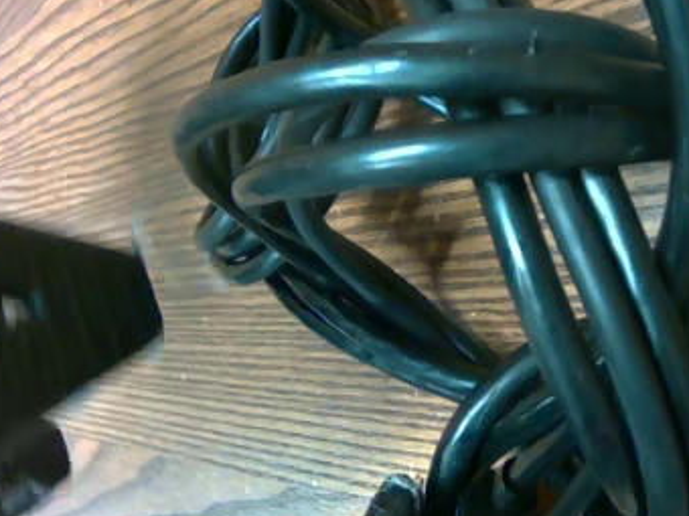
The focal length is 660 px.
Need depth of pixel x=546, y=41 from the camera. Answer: about 2.5 inches
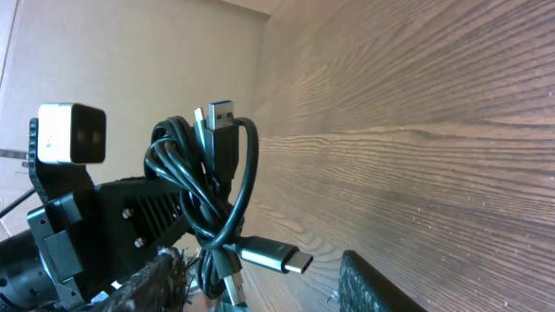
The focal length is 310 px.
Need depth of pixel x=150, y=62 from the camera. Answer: about 34.1 inches
